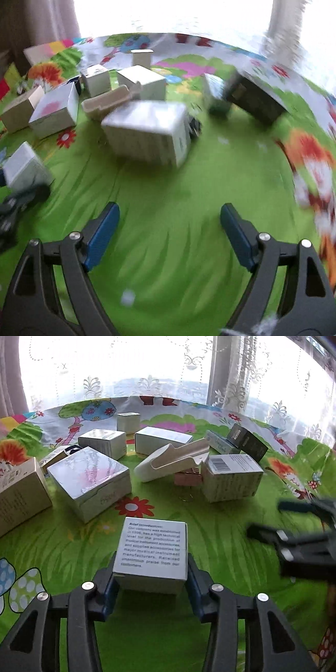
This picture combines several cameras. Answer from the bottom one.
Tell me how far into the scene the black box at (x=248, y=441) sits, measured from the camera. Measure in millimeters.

The black box at (x=248, y=441) sits about 243 mm away.

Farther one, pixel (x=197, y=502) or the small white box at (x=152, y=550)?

My answer is pixel (x=197, y=502).

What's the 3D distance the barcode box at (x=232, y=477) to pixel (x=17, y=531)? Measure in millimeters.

Approximately 252 mm.

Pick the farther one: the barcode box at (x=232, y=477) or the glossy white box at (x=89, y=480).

The barcode box is the farther one.

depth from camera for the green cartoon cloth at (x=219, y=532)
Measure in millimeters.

I'd estimate 153 mm.

